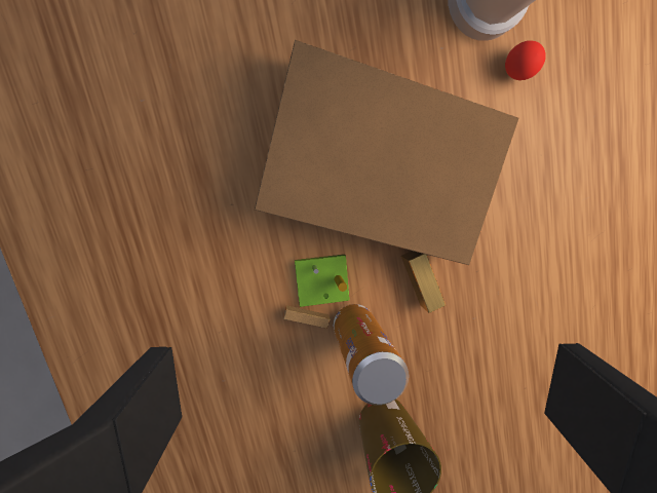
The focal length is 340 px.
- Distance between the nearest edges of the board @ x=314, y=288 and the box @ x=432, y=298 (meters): 0.071
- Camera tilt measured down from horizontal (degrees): 78
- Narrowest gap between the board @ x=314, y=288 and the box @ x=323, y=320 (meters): 0.004
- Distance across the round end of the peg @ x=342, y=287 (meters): 0.010
